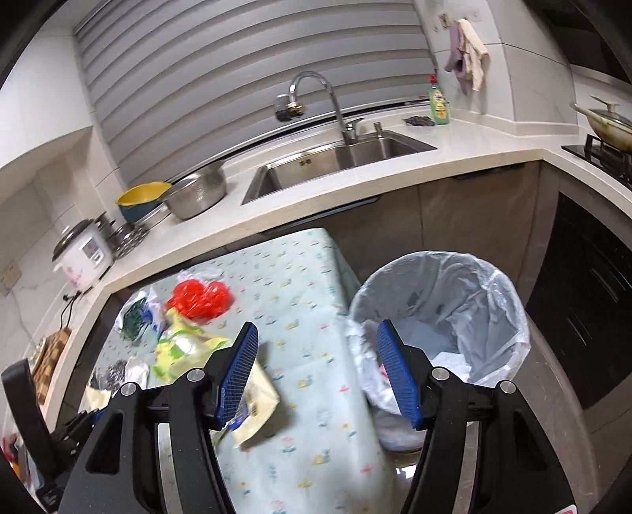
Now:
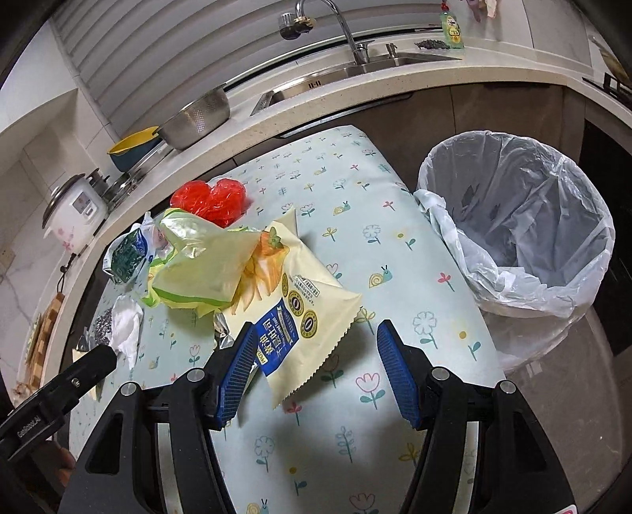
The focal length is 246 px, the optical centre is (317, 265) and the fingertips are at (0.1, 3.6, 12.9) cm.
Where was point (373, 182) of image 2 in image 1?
[319, 303]
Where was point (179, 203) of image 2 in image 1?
[180, 298]
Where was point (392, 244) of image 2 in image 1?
[317, 360]
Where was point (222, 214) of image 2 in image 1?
[211, 309]
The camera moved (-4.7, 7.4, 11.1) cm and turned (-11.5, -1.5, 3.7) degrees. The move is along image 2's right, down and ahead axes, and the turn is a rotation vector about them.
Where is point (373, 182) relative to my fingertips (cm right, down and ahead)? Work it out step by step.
Same point in image 1: (319, 303)
Lens distortion: too large to triangulate
Depth ≈ 25.4 cm
Right of the camera ≈ 6.1 cm
Down from the camera ≈ -9.2 cm
Offset = (right, down, depth) - fingertips = (6.1, -9.2, 25.4) - (0.1, 3.6, 12.9) = (6.0, -12.8, 12.5) cm
Would the fingertips close on that exact spot? no
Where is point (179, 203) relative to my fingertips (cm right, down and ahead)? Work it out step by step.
Same point in image 1: (180, 298)
Lens distortion: too large to triangulate
Depth ≈ 27.6 cm
Right of the camera ≈ -17.9 cm
Down from the camera ≈ -8.2 cm
Offset = (right, down, depth) - fingertips = (-17.9, -8.2, 27.6) - (0.1, 3.6, 12.9) = (-18.0, -11.8, 14.7) cm
Would the fingertips close on that exact spot? no
